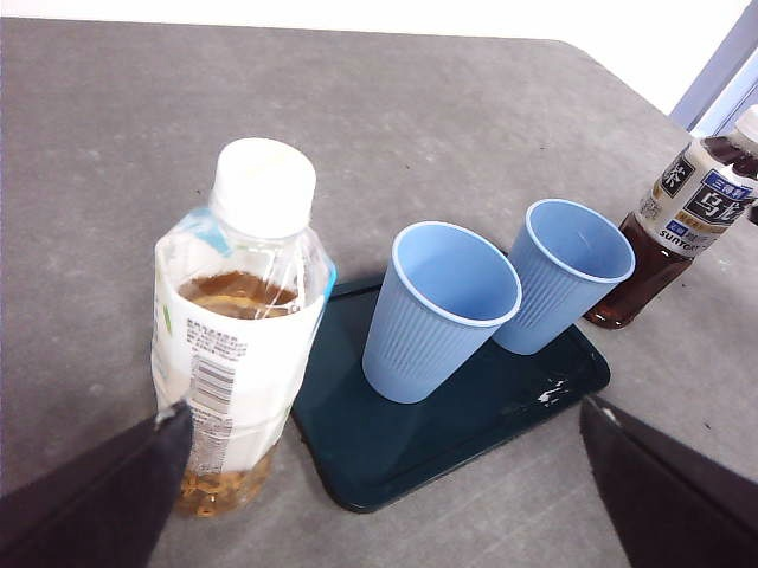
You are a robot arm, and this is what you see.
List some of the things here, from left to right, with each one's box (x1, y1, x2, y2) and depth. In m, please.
- clear plastic bottle: [152, 138, 336, 516], 0.177 m
- black tray: [294, 278, 610, 512], 0.343 m
- light blue cup: [362, 221, 521, 404], 0.372 m
- light blue cup: [493, 199, 635, 355], 0.427 m
- dark brown bottle: [584, 105, 758, 329], 0.367 m

